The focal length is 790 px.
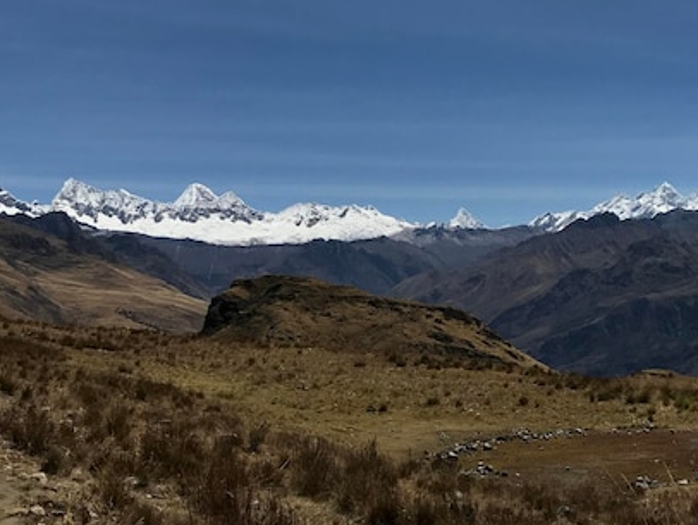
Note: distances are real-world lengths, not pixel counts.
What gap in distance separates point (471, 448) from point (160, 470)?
44.0ft

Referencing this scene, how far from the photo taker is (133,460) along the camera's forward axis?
1406 centimetres

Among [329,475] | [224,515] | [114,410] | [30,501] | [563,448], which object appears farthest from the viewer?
[563,448]

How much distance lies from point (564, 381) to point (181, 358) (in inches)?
736

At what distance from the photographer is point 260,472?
47.3 ft

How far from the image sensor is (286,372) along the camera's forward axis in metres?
36.6

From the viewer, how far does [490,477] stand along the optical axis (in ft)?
62.3

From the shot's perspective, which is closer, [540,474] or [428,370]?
[540,474]

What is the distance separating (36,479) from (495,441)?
1683 centimetres

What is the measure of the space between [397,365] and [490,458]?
59.8 feet

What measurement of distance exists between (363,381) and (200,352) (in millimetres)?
10469

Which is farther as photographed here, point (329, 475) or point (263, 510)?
point (329, 475)

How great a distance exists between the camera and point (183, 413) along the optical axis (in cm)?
2134

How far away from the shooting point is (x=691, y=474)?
20340mm

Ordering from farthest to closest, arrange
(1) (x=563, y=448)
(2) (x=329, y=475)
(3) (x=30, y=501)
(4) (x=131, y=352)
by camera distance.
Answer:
(4) (x=131, y=352)
(1) (x=563, y=448)
(2) (x=329, y=475)
(3) (x=30, y=501)

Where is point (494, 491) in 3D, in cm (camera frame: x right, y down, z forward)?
(292, 459, 1587)

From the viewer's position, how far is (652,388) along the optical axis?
34.9 m

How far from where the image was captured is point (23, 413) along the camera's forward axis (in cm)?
1720

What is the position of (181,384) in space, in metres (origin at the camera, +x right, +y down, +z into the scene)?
(-6.44, 4.73, 31.72)

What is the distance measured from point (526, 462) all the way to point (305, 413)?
30.4 ft

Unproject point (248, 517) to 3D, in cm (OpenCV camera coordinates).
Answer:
(-110, 284, 912)

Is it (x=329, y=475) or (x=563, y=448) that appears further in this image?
(x=563, y=448)

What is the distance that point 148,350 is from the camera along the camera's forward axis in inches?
1634
